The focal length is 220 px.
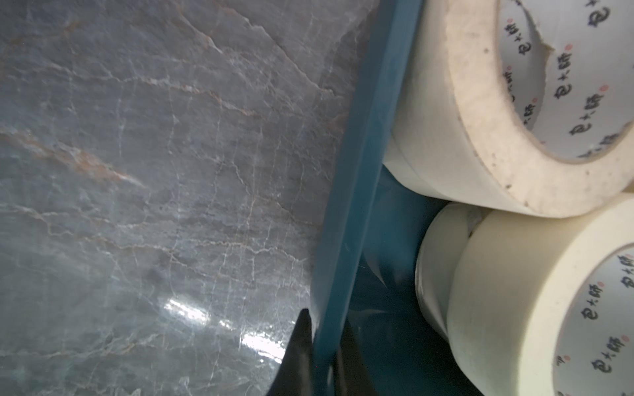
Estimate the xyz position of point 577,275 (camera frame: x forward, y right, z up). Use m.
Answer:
(0.087, 0.101, -0.030)

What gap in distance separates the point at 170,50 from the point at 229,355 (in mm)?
170

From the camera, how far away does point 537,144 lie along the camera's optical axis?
81 mm

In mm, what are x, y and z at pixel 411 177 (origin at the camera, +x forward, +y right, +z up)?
(125, 51, 10)

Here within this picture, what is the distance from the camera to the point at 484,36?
7.0 centimetres

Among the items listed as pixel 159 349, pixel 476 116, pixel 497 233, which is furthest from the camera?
pixel 159 349

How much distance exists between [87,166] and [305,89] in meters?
0.121

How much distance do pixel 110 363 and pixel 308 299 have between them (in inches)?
4.53

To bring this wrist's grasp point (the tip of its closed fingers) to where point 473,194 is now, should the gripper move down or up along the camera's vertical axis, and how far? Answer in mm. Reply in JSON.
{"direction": "up", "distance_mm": 51}

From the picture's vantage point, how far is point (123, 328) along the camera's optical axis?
4.85 inches

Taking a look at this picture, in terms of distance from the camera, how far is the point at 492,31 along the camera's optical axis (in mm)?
71

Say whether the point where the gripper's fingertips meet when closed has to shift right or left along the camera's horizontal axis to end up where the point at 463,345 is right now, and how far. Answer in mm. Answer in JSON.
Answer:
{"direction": "right", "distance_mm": 68}

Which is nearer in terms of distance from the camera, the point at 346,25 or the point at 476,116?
the point at 476,116

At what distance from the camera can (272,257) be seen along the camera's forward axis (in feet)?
0.460

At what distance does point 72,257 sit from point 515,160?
20.7 centimetres

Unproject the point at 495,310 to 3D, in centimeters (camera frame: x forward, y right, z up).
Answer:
(9.6, 7.5, -4.7)

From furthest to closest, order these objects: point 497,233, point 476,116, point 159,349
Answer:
point 159,349 → point 497,233 → point 476,116

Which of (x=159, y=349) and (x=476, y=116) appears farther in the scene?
(x=159, y=349)

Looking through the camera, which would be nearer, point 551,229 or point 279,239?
point 551,229

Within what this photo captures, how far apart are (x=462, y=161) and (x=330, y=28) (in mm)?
110

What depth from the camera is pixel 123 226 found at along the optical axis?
0.119m

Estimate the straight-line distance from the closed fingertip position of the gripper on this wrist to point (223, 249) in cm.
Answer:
7.3

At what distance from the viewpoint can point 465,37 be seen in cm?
6.9

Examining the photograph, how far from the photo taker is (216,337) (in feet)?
0.448

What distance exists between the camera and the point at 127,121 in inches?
4.52

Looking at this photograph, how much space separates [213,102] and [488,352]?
17.7cm

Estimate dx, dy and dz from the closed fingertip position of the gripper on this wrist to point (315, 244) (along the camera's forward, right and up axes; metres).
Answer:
(0.051, -0.005, 0.020)
